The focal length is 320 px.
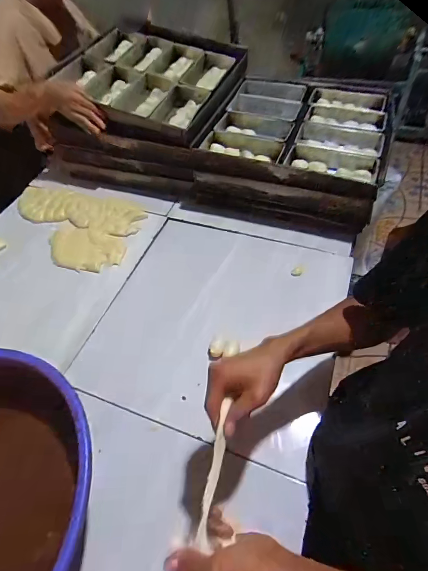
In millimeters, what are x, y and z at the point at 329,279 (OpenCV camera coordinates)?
(308, -15, 863)

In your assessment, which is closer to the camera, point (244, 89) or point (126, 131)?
point (126, 131)

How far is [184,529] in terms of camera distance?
543 mm

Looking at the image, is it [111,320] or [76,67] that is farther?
[76,67]

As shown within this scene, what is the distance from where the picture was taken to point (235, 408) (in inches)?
14.56

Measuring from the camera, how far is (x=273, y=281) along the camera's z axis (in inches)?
33.97

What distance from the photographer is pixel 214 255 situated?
0.833 metres

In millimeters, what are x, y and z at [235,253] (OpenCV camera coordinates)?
(55, -82, 837)

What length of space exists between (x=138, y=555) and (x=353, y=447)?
14.87 inches

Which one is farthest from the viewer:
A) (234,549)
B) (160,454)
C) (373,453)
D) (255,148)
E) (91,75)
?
(91,75)

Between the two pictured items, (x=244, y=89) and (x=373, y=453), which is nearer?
(x=373, y=453)

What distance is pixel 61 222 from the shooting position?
3.028 ft

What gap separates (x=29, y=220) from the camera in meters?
0.947

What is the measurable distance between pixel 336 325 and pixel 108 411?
429 mm

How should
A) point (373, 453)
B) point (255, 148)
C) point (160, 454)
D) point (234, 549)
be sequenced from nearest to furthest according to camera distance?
point (234, 549) → point (373, 453) → point (160, 454) → point (255, 148)

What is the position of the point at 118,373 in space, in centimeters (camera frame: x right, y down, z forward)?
(-24.7, 22.9, 83.7)

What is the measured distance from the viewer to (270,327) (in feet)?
3.018

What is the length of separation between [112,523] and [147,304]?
1.523 ft

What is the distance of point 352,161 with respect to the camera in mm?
800

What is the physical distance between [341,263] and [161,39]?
98.5 cm

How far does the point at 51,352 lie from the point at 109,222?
368 mm

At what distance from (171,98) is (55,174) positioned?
46.8 centimetres

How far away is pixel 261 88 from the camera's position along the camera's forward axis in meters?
1.014
